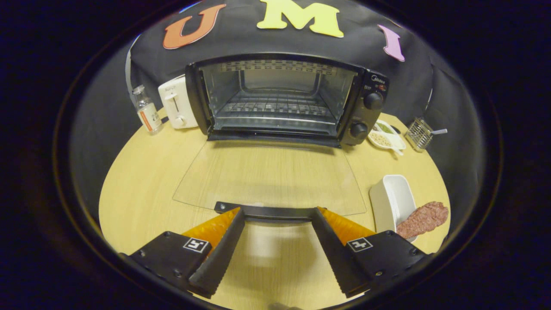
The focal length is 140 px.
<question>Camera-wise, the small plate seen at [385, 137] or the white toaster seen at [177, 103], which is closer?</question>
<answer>The white toaster</answer>
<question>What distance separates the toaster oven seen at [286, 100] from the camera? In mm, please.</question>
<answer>356mm</answer>
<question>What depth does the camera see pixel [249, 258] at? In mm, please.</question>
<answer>125mm</answer>
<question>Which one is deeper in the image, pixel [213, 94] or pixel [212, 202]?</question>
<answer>Pixel [213, 94]</answer>
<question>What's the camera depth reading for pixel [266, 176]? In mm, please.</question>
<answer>226mm</answer>
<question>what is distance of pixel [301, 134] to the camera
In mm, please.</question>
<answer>268mm</answer>
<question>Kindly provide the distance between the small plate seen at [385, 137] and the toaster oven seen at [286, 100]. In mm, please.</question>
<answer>316mm</answer>
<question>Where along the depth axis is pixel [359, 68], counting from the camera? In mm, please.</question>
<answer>141mm</answer>
